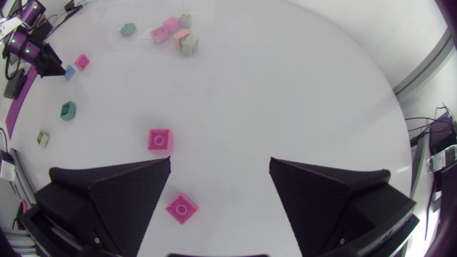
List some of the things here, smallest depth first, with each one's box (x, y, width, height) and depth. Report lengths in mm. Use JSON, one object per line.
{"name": "pink toy block", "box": [166, 193, 33, 32], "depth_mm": 184}
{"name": "pink toy block", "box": [148, 129, 24, 24], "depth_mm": 219}
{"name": "teal toy block", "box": [181, 34, 18, 22], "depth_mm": 278}
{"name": "pink toy block", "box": [174, 29, 16, 21], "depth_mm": 282}
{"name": "pink toy block", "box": [151, 26, 18, 18], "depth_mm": 317}
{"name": "teal toy block", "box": [120, 23, 16, 14], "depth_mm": 343}

